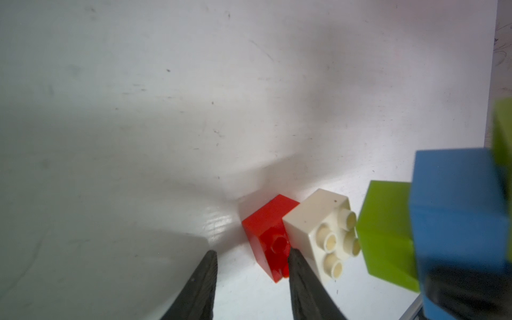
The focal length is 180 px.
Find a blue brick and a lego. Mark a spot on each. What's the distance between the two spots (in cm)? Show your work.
Blue brick: at (450, 243), depth ~ 6.1 cm
Lego: at (320, 221), depth ~ 8.0 cm
Gap across the image ~ 3.7 cm
Depth gap = 8.0 - 6.1 = 1.9 cm
Total distance = sqrt(gap across the image**2 + depth gap**2) = sqrt(3.7**2 + 1.9**2) = 4.2 cm
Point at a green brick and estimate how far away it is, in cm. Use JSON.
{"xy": [384, 231], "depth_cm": 7.6}
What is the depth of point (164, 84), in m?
0.074
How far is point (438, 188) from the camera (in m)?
0.065
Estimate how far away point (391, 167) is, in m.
0.170
